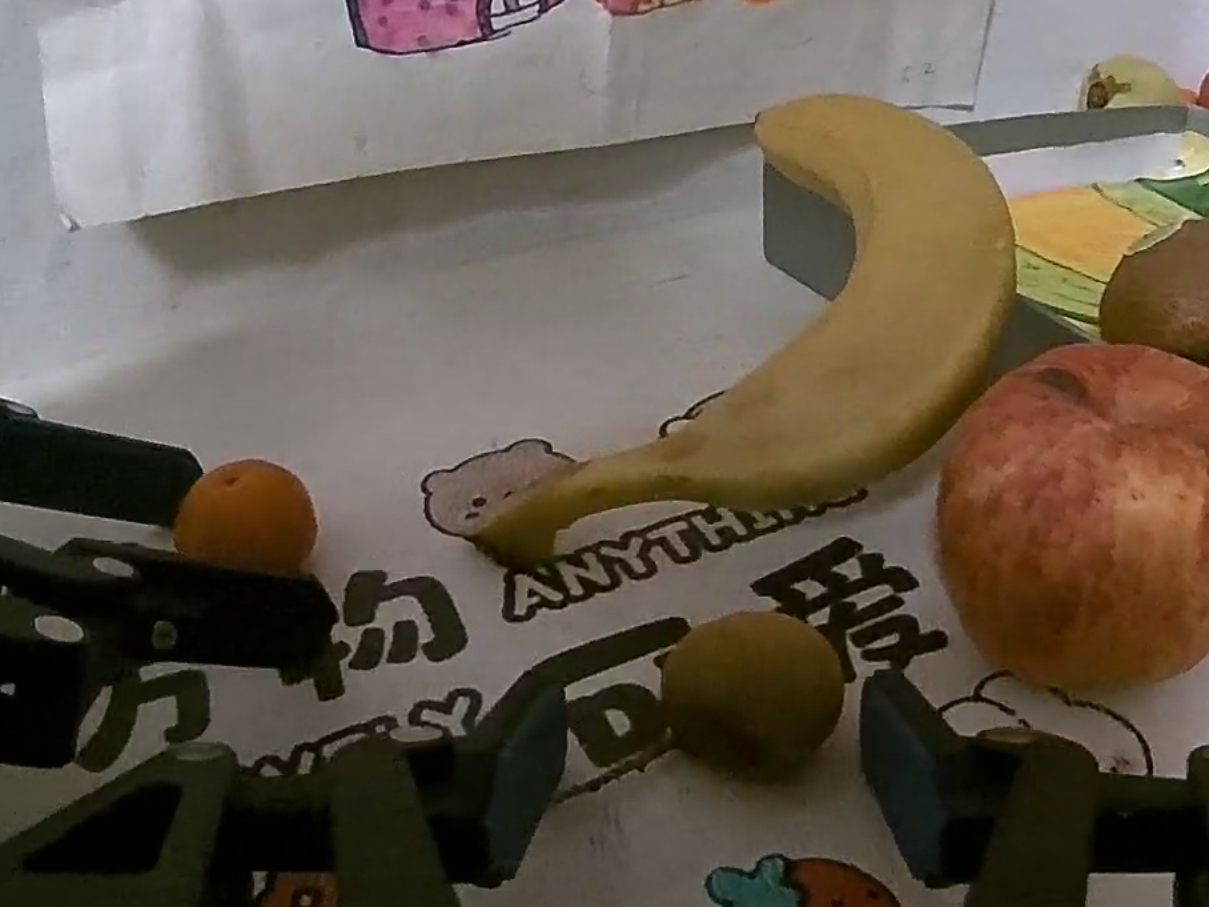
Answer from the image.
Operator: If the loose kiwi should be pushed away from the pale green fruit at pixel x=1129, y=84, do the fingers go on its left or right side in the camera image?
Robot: right
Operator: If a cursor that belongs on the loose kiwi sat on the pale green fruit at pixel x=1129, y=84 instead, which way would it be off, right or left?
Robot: right
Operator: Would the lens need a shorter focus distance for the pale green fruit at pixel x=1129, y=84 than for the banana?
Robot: no
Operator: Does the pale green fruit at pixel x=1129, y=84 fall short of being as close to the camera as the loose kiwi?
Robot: yes
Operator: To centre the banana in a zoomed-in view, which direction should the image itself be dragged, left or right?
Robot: left
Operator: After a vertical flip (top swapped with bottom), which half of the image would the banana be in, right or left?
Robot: right
